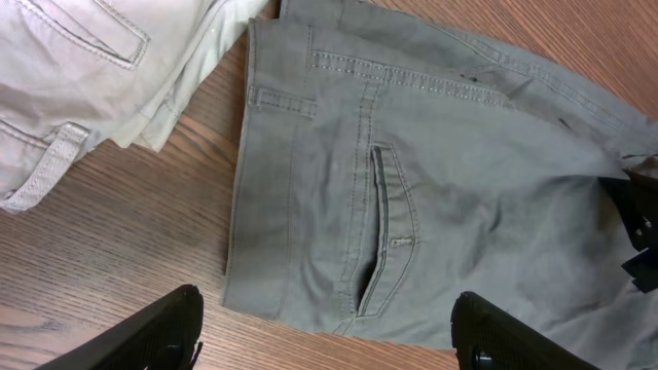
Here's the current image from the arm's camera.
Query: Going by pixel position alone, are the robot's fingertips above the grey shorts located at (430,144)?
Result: No.
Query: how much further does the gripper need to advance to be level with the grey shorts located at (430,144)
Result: 7.3 inches.
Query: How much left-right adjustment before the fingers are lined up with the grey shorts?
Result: 3.2 inches right.
